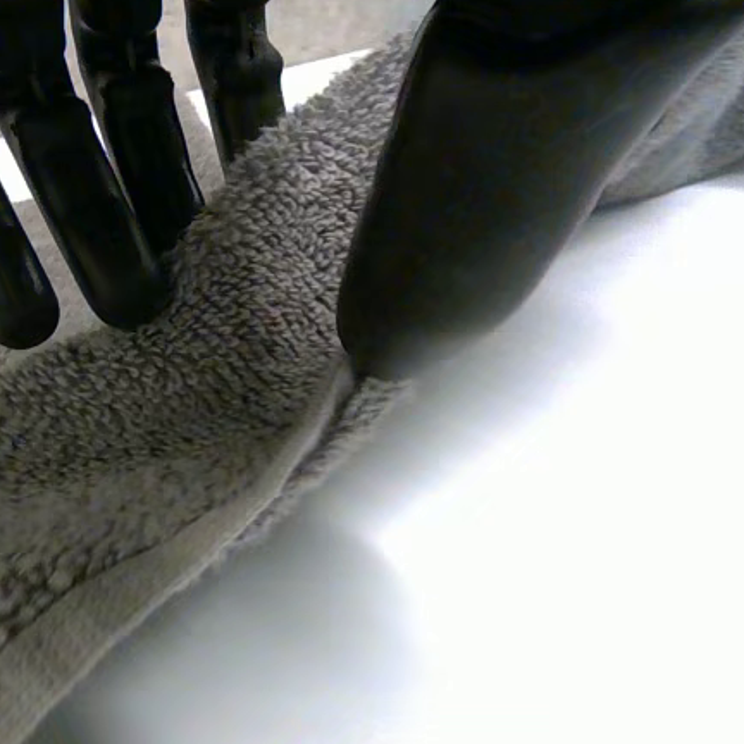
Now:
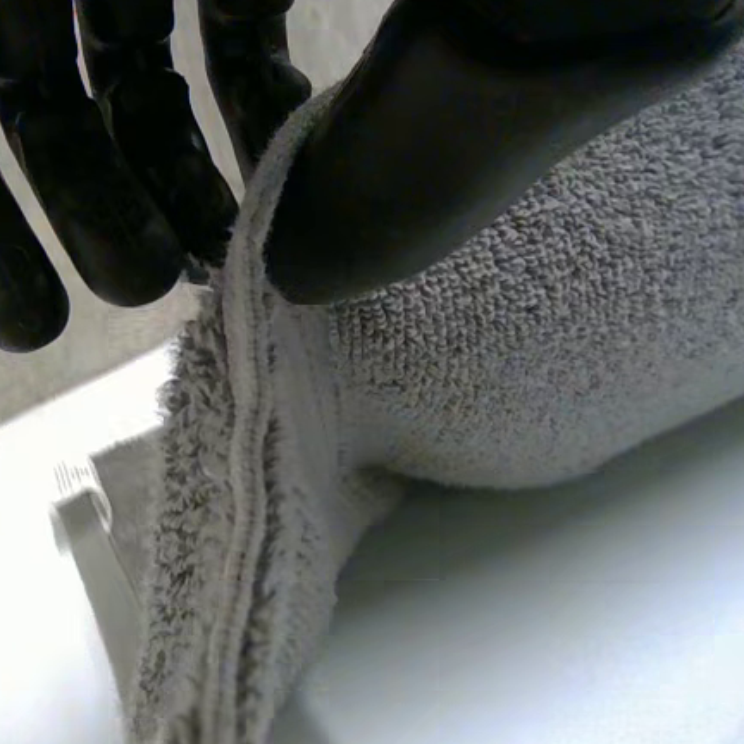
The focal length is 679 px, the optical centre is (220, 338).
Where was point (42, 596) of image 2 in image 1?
out of view
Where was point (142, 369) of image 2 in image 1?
out of view
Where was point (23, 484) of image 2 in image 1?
out of view
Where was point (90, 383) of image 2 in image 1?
out of view
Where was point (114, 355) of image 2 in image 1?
out of view
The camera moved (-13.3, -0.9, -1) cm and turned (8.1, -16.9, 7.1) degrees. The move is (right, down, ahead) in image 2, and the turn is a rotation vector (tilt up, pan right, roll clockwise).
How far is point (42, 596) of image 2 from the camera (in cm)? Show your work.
Match in image 1: out of view, so can't triangulate
Depth ≈ 36.1 cm
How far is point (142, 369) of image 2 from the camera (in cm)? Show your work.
Match in image 1: out of view, so can't triangulate
Depth ≈ 62.4 cm
